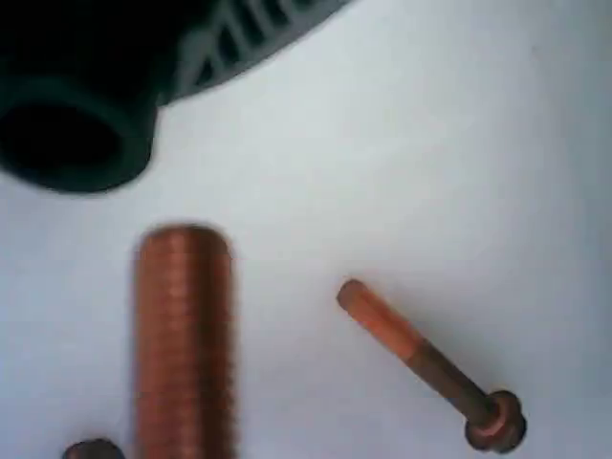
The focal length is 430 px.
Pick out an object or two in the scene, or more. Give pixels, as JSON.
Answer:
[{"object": "held bolt", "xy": [183, 335]}, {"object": "loose bolt", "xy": [430, 363]}, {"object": "held sleeve", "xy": [72, 134]}]

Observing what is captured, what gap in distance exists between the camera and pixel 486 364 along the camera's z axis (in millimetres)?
221
